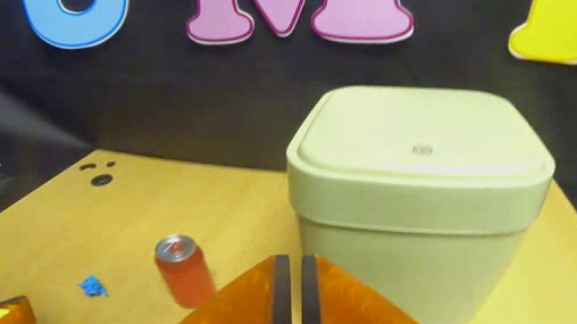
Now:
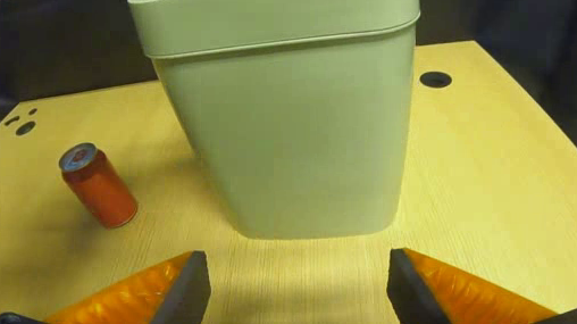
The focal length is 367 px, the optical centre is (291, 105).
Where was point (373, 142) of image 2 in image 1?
[460, 302]
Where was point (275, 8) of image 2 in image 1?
[426, 207]
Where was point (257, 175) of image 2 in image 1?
hidden
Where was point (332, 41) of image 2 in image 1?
[461, 235]
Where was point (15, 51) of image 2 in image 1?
[109, 105]
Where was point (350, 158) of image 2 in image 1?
[437, 311]
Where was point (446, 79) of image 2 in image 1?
hidden
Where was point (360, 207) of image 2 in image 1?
out of view
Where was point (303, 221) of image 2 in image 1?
out of view
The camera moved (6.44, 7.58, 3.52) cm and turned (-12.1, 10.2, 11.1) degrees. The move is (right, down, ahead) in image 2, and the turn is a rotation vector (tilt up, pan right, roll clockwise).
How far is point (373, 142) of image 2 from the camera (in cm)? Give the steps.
Match in image 1: (460, 302)
Lens distortion: too large to triangulate
Estimated depth ~ 27.0 cm
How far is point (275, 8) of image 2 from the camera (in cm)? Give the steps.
Match in image 1: (426, 207)
Lens distortion: too large to triangulate
Estimated depth ~ 20.7 cm
